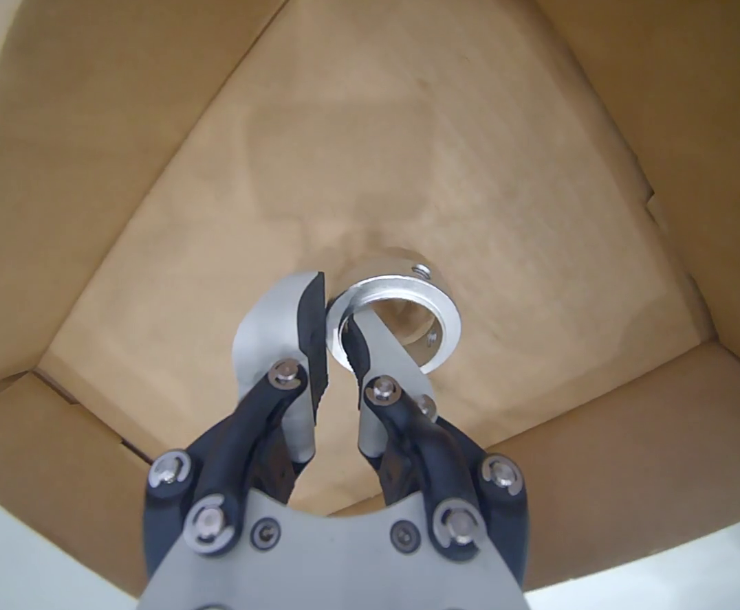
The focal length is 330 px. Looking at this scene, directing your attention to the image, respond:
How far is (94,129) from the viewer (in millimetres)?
91

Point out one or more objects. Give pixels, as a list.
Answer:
- collar ring [412,285]

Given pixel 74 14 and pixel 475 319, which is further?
pixel 475 319

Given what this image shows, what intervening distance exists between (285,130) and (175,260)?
79mm

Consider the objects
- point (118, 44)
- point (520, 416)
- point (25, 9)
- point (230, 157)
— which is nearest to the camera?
point (25, 9)

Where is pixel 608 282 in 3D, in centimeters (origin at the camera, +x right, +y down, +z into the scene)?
(9.3, -0.9, 13.4)

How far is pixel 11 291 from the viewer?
11.8 cm

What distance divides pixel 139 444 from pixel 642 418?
10.92 inches

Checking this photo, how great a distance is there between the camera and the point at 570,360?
0.151 metres

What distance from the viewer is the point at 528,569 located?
0.426 ft

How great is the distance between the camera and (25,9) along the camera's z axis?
2.18 inches

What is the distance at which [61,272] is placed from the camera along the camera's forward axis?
5.18 inches

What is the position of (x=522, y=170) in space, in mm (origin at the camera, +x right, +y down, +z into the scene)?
(53, -47, 118)

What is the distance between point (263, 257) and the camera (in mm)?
140

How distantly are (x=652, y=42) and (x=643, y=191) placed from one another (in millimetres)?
58

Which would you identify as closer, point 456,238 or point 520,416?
point 456,238

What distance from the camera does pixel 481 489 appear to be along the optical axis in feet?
0.236

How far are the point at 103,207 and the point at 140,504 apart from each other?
0.187m
